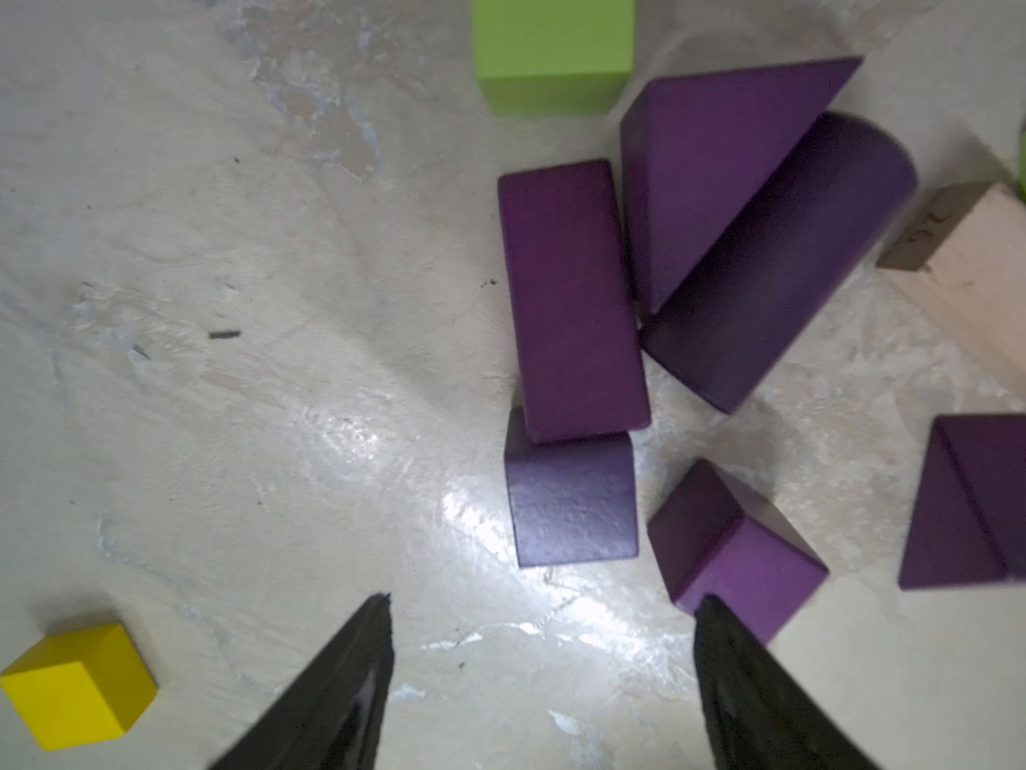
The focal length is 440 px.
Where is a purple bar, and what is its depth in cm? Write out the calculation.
Position in the image: (573, 481)
Edge pixels: (508, 488), (633, 479)
Size in the image = √((633 − 508)² + (488 − 479)²) = 125 px
Real size ≈ 2.9 cm
Depth = focal length × real size ÷ size in the image = 440 × 2.9 ÷ 125 = 10.2 cm
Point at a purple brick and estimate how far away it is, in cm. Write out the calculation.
Position in the image: (586, 396)
Edge pixels: (547, 168), (591, 436)
Size in the image = √((591 − 547)² + (436 − 168)²) = 272 px
Real size ≈ 6.2 cm
Depth = focal length × real size ÷ size in the image = 440 × 6.2 ÷ 272 = 10.0 cm
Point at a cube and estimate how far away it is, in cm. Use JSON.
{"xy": [725, 555], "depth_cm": 10.9}
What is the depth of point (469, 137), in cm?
11.2
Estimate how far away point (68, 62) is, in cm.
10.8
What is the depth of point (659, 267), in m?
0.091
